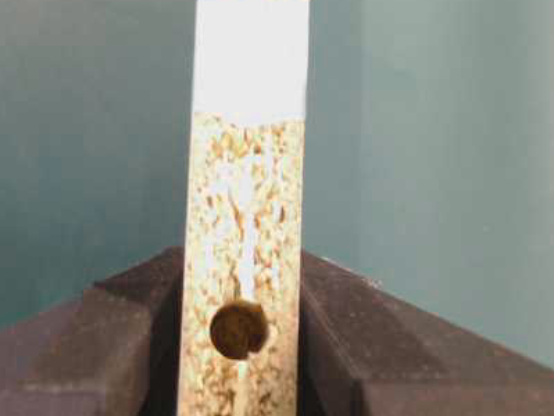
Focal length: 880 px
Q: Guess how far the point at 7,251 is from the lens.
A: 16.8 cm.
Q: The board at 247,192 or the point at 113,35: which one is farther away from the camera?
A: The point at 113,35.
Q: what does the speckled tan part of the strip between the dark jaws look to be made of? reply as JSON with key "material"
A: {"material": "particle board"}
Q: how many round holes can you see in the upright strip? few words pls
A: just one
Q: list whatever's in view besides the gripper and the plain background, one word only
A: board
